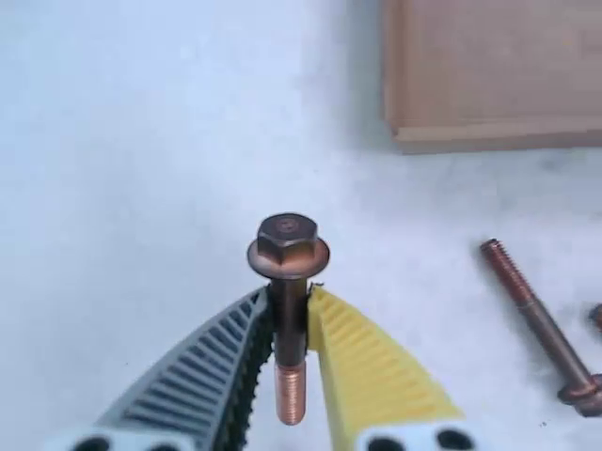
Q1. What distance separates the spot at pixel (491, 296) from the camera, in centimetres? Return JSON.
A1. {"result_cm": 20.9}

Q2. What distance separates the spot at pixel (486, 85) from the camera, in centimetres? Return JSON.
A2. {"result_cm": 20.7}

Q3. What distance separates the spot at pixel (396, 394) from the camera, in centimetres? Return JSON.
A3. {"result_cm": 8.7}

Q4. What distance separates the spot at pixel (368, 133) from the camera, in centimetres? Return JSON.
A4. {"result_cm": 21.4}

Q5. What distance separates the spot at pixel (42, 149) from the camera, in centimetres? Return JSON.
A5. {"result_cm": 23.0}

